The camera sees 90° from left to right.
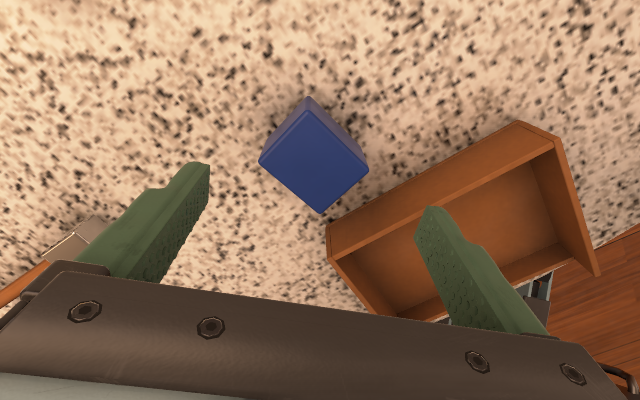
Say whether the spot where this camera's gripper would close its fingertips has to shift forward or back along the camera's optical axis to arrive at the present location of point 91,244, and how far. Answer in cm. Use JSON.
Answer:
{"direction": "back", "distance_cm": 6.8}

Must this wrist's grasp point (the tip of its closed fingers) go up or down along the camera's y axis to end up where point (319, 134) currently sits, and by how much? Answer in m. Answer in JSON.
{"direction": "up", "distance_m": 0.043}

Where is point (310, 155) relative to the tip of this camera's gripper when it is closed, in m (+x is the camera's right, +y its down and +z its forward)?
(-0.005, -0.031, 0.058)

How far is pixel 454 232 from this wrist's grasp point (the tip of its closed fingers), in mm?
61

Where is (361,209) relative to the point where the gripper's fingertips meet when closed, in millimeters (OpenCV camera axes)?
(37, 7, 127)

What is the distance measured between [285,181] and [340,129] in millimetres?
58

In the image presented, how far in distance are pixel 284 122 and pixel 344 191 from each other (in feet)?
0.223

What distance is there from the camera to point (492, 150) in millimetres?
238

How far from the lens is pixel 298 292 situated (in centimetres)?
33.5

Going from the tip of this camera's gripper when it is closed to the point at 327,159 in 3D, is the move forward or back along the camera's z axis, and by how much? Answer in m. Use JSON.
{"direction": "forward", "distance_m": 0.059}

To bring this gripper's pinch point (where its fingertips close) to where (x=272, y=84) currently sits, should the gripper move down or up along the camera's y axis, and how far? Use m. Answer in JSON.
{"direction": "up", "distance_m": 0.087}

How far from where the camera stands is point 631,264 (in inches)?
52.15

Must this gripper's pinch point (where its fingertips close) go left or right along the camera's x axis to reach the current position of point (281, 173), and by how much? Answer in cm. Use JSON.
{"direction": "left", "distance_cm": 2.5}

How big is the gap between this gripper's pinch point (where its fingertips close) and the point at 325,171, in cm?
6.7

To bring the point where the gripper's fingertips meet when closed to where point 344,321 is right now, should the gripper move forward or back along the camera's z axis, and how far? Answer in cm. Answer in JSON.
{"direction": "back", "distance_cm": 8.9}

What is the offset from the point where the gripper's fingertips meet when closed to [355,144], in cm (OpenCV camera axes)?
(2.8, -4.4, 9.0)

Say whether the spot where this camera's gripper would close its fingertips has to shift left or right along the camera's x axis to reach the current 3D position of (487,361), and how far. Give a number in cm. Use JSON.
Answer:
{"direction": "right", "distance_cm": 3.3}

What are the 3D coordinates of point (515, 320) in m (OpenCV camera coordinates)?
(0.057, 0.035, 0.093)

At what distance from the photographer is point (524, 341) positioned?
0.069m

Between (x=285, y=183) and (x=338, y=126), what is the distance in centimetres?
6.1
